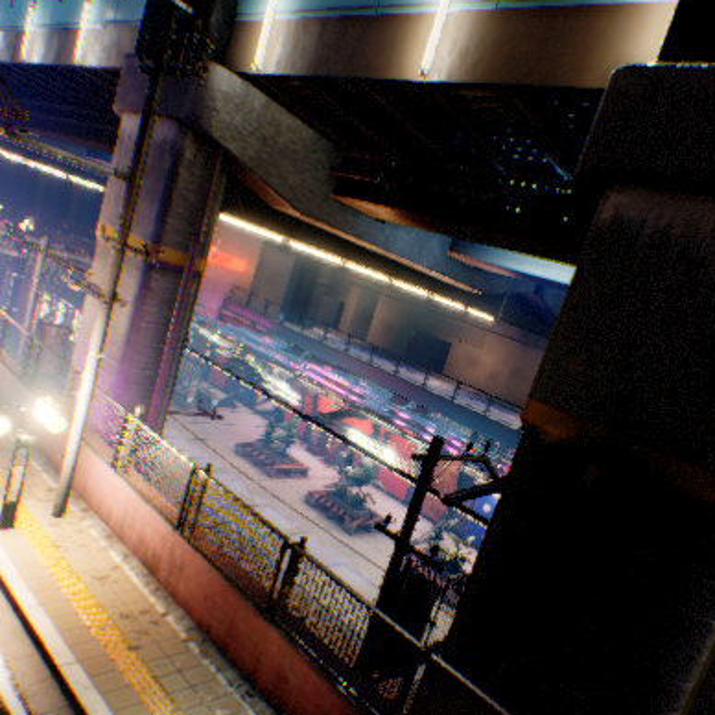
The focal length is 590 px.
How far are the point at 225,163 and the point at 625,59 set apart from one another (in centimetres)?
1020

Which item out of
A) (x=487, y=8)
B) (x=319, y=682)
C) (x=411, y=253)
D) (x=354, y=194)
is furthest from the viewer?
(x=411, y=253)

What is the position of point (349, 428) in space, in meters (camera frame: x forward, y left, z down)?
(40.07, 0.46, 4.90)

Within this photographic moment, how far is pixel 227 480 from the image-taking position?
31923mm

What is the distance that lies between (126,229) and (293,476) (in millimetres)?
26163

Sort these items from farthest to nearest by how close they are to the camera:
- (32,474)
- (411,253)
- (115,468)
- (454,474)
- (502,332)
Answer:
(502,332), (454,474), (411,253), (32,474), (115,468)

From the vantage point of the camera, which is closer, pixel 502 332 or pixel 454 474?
pixel 454 474

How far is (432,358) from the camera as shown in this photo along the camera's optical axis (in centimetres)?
6484

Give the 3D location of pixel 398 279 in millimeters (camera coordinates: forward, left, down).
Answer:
(21980, -1593, -2765)

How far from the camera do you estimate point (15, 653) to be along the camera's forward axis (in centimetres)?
805

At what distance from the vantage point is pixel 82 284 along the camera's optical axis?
37.6 feet

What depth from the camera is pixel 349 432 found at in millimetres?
40036

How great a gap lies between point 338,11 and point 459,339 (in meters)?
49.4

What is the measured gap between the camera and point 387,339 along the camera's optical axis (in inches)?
2645

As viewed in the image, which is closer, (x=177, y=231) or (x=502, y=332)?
(x=177, y=231)

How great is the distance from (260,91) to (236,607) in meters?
13.0

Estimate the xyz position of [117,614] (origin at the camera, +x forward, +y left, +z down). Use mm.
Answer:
(9030, 3570, 3885)

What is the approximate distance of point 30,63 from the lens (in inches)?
970

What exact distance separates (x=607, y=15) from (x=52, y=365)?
20.1m

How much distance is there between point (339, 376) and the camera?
31.5m

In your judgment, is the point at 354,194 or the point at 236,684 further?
the point at 354,194

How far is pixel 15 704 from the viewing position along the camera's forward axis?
7.22 m

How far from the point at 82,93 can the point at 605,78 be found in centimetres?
2474
